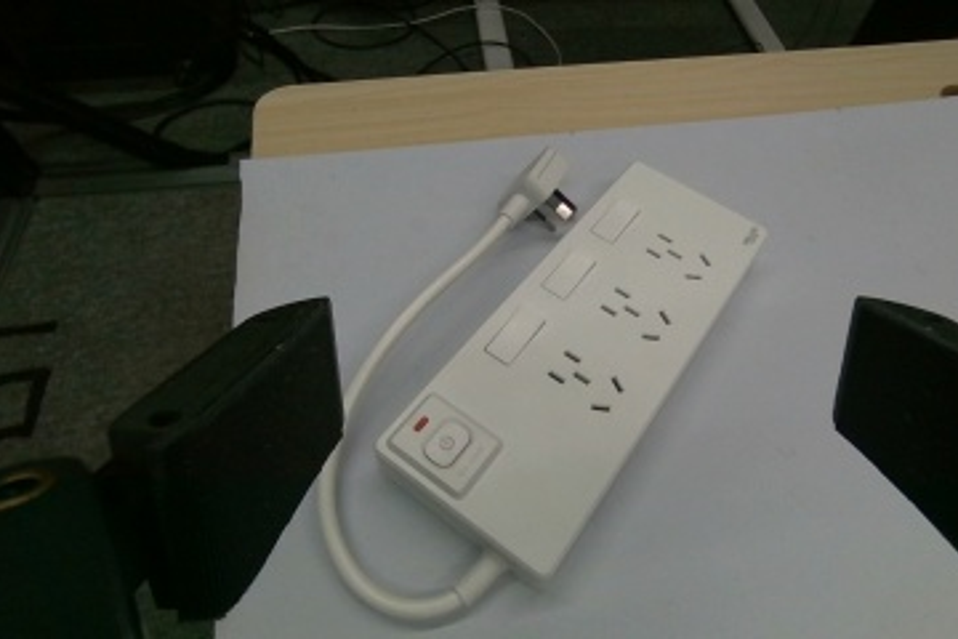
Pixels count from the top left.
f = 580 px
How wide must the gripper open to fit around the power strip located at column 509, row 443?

8.2 cm

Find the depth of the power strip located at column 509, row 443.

23.4 cm

